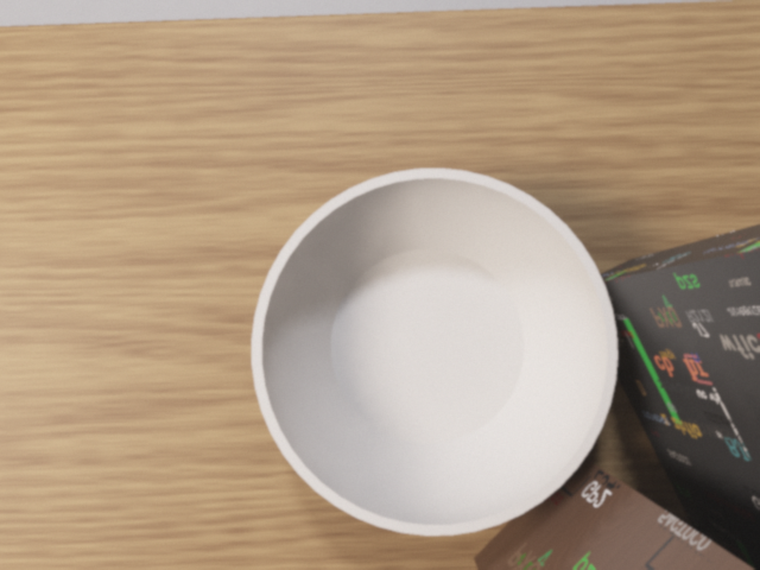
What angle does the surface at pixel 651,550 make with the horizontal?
90 degrees
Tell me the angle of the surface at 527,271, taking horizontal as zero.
50 degrees
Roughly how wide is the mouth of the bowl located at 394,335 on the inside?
13.1 cm
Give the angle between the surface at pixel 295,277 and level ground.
65 degrees
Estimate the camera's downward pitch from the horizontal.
86 degrees
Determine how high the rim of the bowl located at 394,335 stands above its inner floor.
3.7 cm
